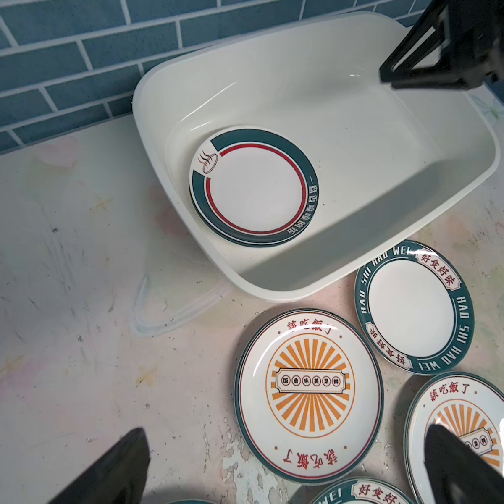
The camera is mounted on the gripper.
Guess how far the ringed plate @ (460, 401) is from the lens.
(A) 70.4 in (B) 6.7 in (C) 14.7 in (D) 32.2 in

(C)

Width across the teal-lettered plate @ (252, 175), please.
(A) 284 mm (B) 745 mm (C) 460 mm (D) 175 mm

(D)

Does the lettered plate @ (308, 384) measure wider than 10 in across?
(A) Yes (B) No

(B)

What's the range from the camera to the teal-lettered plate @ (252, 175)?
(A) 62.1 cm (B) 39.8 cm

(B)

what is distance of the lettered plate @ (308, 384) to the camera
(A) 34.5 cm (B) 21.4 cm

(A)

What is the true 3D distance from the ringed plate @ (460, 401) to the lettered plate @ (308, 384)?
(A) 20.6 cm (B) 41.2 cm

(A)

